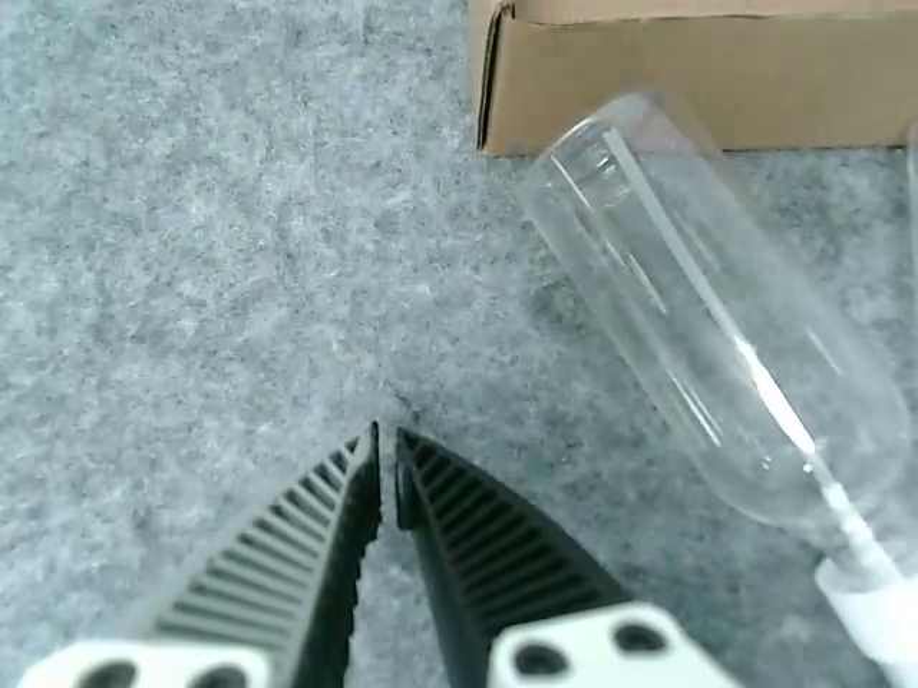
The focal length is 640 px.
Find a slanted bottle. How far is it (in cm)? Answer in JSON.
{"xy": [703, 330], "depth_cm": 14.8}
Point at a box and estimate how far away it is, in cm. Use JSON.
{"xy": [689, 72], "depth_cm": 14.0}
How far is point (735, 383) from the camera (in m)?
0.15
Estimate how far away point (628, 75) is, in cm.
14.0
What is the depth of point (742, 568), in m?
0.15
